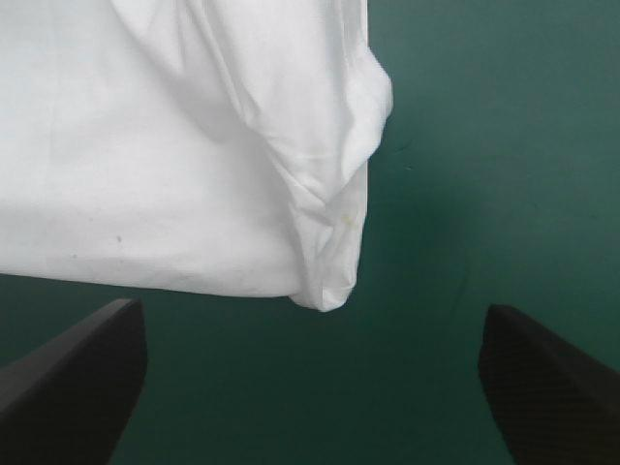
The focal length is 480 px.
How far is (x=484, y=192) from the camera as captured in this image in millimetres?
221

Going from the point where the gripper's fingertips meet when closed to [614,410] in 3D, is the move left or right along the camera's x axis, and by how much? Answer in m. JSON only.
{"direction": "right", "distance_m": 0.046}

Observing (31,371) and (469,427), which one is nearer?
(31,371)

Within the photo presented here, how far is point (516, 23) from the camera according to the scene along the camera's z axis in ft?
0.684

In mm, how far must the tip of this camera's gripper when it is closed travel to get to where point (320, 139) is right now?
88

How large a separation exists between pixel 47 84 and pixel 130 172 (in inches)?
2.30

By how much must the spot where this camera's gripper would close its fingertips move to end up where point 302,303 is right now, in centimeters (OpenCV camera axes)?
(-0.4, 1.2, 10.4)

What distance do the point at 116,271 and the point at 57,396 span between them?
0.551ft

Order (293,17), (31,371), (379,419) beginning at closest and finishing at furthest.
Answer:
(31,371), (293,17), (379,419)

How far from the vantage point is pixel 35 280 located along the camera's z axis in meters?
0.259

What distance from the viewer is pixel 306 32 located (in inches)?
7.01

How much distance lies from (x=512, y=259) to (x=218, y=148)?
0.148 meters

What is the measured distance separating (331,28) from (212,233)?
4.31 inches

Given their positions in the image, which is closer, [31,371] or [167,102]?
[31,371]

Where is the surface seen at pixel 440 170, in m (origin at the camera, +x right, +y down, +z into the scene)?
(0.061, -0.019, 0.222)

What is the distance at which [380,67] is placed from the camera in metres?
0.216

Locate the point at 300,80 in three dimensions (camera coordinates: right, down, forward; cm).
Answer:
(-0.3, -4.8, 17.9)

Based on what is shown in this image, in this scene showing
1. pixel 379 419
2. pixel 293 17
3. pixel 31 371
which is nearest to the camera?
pixel 31 371

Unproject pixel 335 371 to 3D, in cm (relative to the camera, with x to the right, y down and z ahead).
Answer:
(1.4, 8.2, 24.5)

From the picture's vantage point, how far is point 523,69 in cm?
21.1

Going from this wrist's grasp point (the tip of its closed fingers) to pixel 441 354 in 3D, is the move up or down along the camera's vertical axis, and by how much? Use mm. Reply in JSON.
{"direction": "down", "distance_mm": 39}

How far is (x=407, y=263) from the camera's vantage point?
23.1 centimetres

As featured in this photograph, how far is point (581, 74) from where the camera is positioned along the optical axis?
0.682 feet

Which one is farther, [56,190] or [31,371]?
[56,190]

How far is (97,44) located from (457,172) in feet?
0.591

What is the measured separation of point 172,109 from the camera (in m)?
0.229

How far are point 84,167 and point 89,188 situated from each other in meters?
0.011
